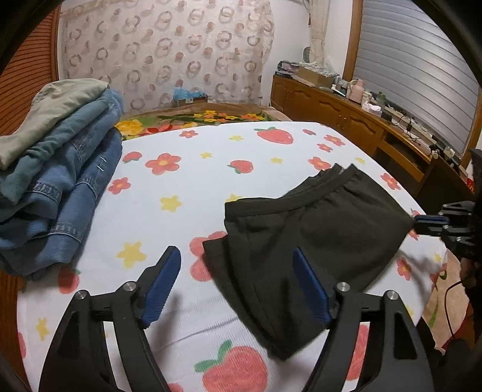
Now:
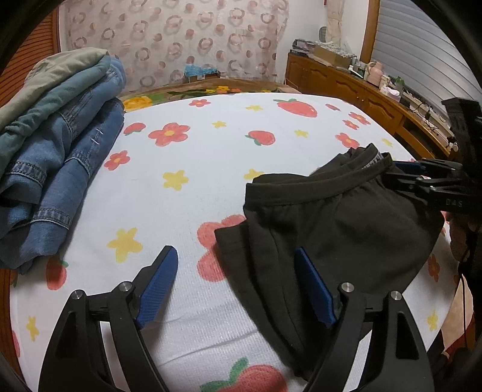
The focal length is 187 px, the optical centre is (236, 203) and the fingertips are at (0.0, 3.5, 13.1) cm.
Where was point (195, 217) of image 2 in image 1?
[187, 232]
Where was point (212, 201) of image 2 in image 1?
[200, 219]
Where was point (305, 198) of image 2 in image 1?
[273, 209]
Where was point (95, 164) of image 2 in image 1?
[100, 188]
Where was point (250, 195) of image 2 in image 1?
[228, 209]
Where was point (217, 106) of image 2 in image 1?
[203, 138]
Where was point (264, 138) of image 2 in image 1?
[243, 167]
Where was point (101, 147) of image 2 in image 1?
[105, 173]
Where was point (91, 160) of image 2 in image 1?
[98, 184]
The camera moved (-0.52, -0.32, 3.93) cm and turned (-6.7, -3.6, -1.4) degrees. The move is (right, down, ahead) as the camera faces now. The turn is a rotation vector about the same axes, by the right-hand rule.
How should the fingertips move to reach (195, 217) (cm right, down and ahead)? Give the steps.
Match in image 1: (187, 232)
Lens distortion: small
With the camera's turn undone = (187, 232) rotated by (6.7, 3.6, 1.4) degrees = (199, 209)
Shift in y = 209 − 217 = -8 px, too small to triangulate
Estimated depth ≈ 13.8 cm
Right of the camera = (x − centre x) × depth / focal length = (195 − 236) × 13.8 / 187 = -3.0 cm
Down from the camera = (y − centre y) × depth / focal length = (217 − 203) × 13.8 / 187 = 1.0 cm
From the fingertips = (right, down, depth) − fingertips = (-3.0, 1.0, 13.8) − (0.0, 3.5, 13.1) = (-3.0, -2.5, 0.7) cm
Would closing now pinch that exact spot? no
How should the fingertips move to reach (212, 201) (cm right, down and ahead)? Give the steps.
Match in image 1: (200, 219)
Lens distortion: small
With the camera's turn undone = (200, 219) rotated by (6.7, 3.6, 1.4) degrees = (212, 196)
Shift in y = 196 − 201 = -5 px, too small to triangulate
Estimated depth ≈ 14.8 cm
Right of the camera = (x − centre x) × depth / focal length = (212 − 236) × 14.8 / 187 = -1.9 cm
Down from the camera = (y − centre y) × depth / focal length = (201 − 203) × 14.8 / 187 = -0.2 cm
From the fingertips = (right, down, depth) − fingertips = (-1.9, -0.2, 14.8) − (0.0, 3.5, 13.1) = (-1.9, -3.7, 1.7) cm
Would closing now pinch that exact spot? no
